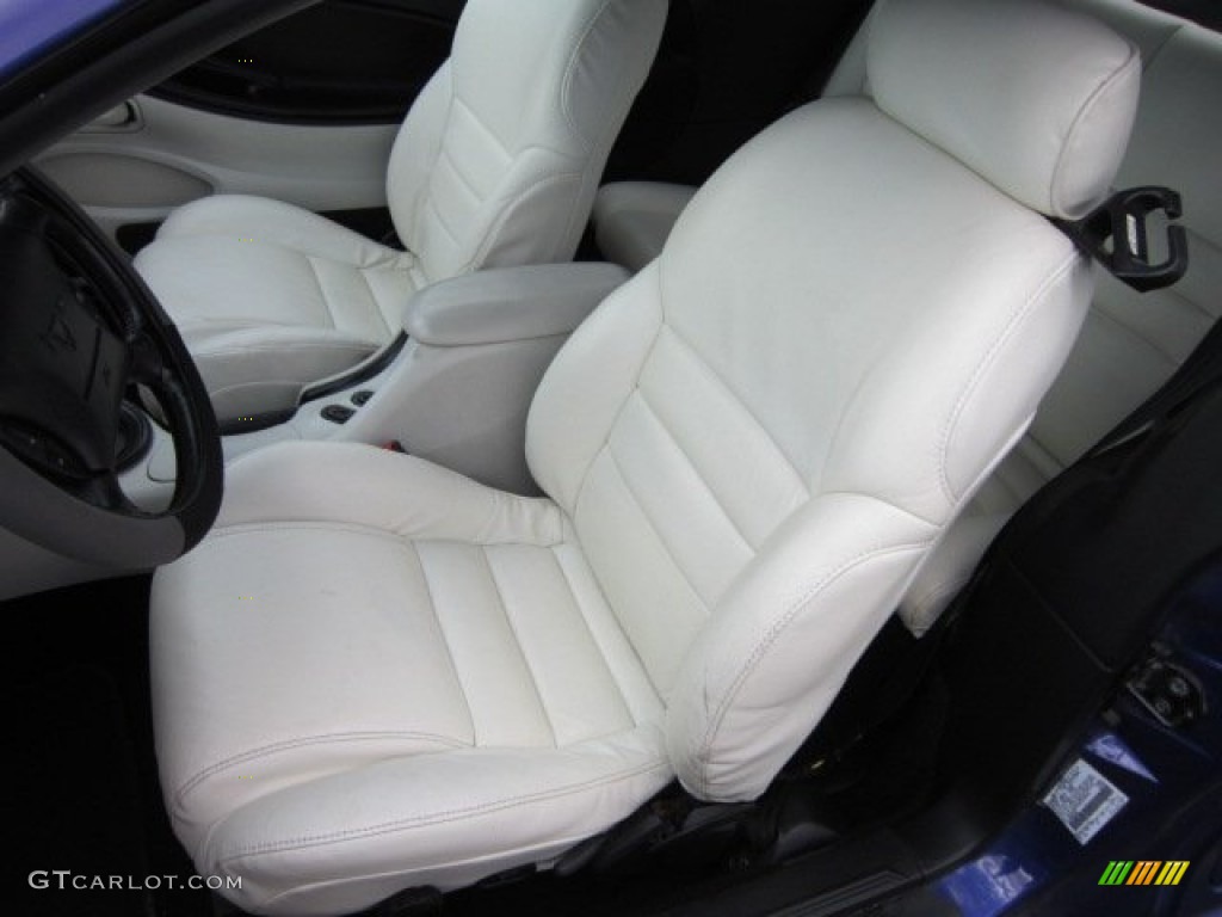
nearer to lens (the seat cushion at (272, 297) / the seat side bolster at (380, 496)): seat side bolster
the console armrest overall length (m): 0.3
